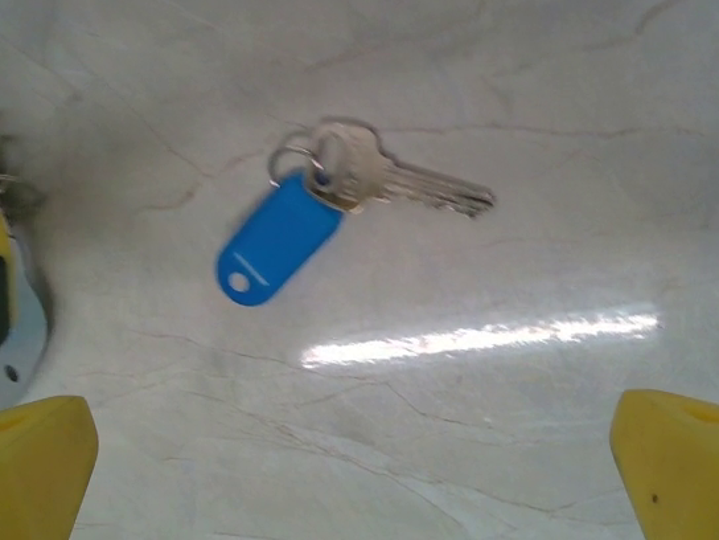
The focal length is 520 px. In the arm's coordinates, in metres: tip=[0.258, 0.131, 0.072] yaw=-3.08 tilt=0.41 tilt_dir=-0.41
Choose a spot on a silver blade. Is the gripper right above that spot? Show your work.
Silver blade: at (435, 185)
Where the gripper would land: (429, 287)
Gap right in the picture ≈ 0.001 m
Gap up in the picture ≈ 0.030 m
Picture right, in the arm's axes = (cos(yaw), sin(yaw)) = (cos(-3.08), sin(-3.08)) = (-0.998, -0.062)
Picture up, in the arm's axes = (-sin(yaw), cos(yaw)) = (0.062, -0.998)
Move = gap right × picture right + gap up × picture up = 0.001 × (-0.998, -0.062) + 0.030 × (0.062, -0.998) = (0.001, -0.030) m
Target = tip + move = (0.258, 0.131) + (0.001, -0.030) = (0.259, 0.101) m
Distance to move = √(0.001² + (-0.030)²) = 0.030 m
Lined up (within 0.02 m)? 0.030 ≥ 0.02, so no
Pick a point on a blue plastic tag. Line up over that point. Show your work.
Blue plastic tag: at (276, 252)
Where the gripper would land: (429, 287)
Gap right in the picture ≈ -0.045 m
Gap up in the picture ≈ 0.008 m
Picture right, in the arm's axes = (cos(yaw), sin(yaw)) = (cos(-3.08), sin(-3.08)) = (-0.998, -0.062)
Picture up, in the arm's axes = (-sin(yaw), cos(yaw)) = (0.062, -0.998)
Move = gap right × picture right + gap up × picture up = -0.045 × (-0.998, -0.062) + 0.008 × (0.062, -0.998) = (0.045, -0.005) m
Target = tip + move = (0.258, 0.131) + (0.045, -0.005) = (0.303, 0.126) m
Distance to move = √(0.045² + (-0.005)²) = 0.045 m
Lined up to begin with (within 0.02 m)? 0.045 ≥ 0.02, so no
